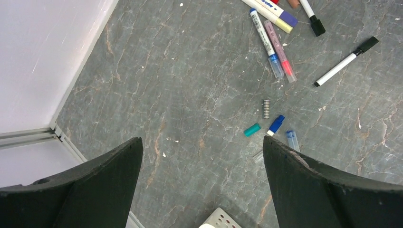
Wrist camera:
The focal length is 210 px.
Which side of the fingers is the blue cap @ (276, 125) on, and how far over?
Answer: 13.0 cm to the right.
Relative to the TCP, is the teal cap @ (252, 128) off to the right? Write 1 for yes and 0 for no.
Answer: 1
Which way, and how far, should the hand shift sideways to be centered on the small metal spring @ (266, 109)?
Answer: 11.6 cm to the right.
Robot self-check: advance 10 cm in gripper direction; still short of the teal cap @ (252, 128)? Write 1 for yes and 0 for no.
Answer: 1
